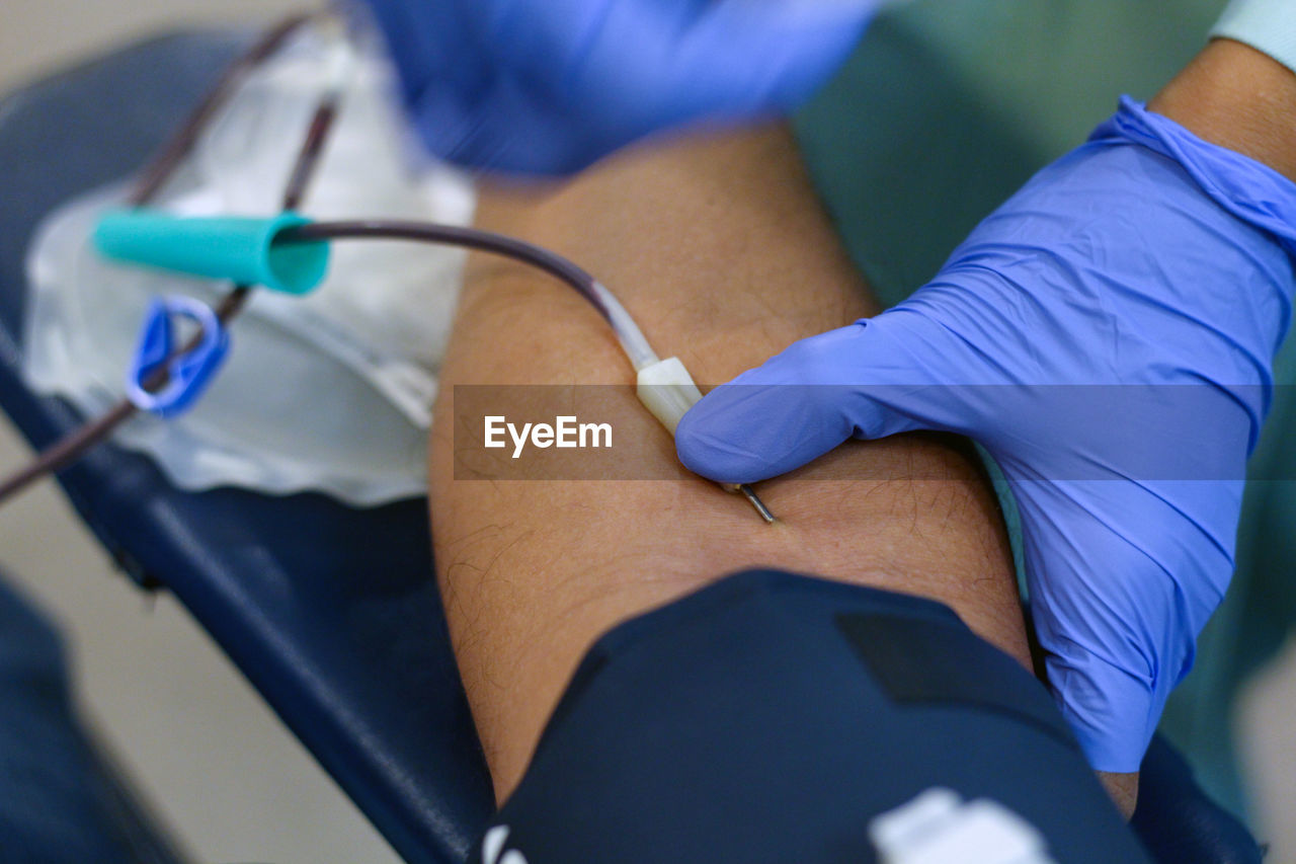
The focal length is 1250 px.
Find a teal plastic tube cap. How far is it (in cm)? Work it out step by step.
Position in the image: (217, 248)
Edge pixels: (95, 230), (325, 263)
Size in pixels = √((325 − 95)² + (263 − 230)²) = 232 px
True size ≈ 5.5 cm
Depth = focal length × true size ÷ size in pixels = 1250 × 5.5 ÷ 232 = 29.6 cm
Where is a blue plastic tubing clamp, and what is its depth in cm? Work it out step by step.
Position in the image: (180, 366)
Edge pixels: (153, 412), (198, 300)
Size in pixels = √((198 − 153)² + (412 − 300)²) = 121 px
True size ≈ 3.0 cm
Depth = focal length × true size ÷ size in pixels = 1250 × 3.0 ÷ 121 = 31.0 cm
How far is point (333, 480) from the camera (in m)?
0.33
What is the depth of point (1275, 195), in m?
0.26
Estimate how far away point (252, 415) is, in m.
0.33
